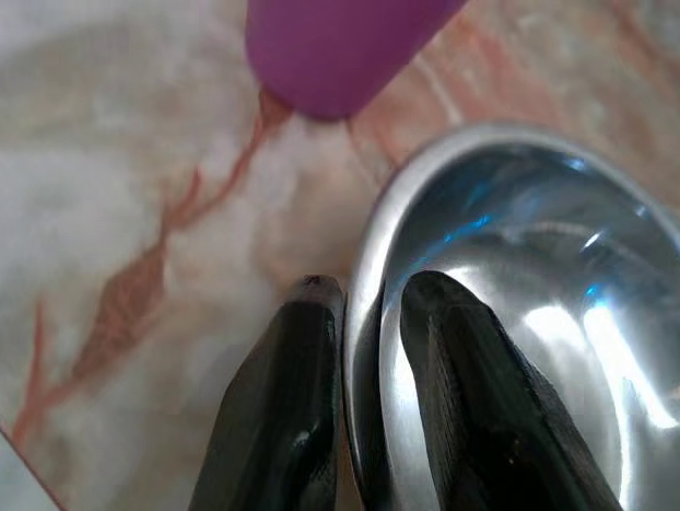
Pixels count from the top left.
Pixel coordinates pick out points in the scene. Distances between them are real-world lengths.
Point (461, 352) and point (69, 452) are 93 millimetres apart.
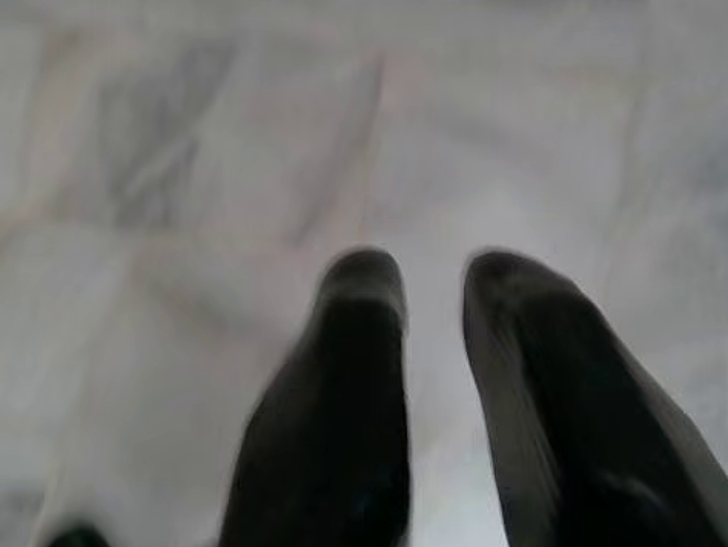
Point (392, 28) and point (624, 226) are 372 millimetres apart.
